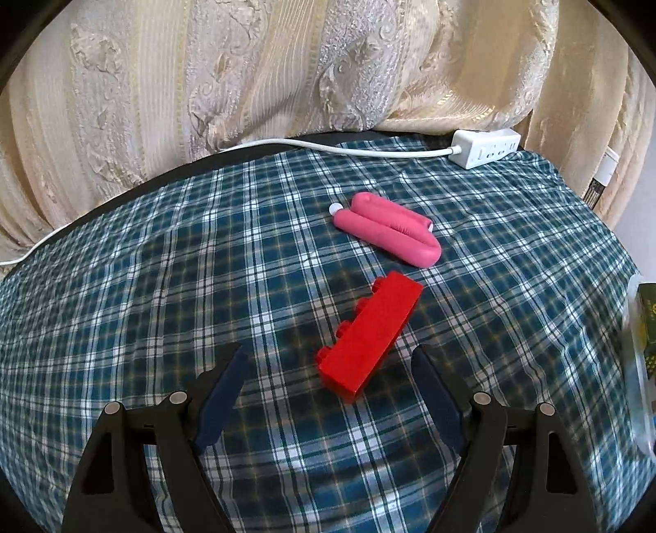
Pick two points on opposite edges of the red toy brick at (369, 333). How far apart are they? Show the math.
Physical size ≈ 2.1 cm
Endpoints: (351, 320), (391, 348)
Size in the image = √((391 − 351)² + (348 − 320)²) = 49 px
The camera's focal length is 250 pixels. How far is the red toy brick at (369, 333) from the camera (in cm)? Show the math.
Distance from the camera = focal length × physical size / size in the image = 250 × 2.1 / 49 = 10.7 cm
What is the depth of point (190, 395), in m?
0.071
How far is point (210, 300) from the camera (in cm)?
15.5
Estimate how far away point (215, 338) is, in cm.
13.8
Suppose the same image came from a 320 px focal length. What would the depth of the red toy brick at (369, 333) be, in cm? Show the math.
Distance from the camera = focal length × physical size / size in the image = 320 × 2.1 / 49 = 13.7 cm
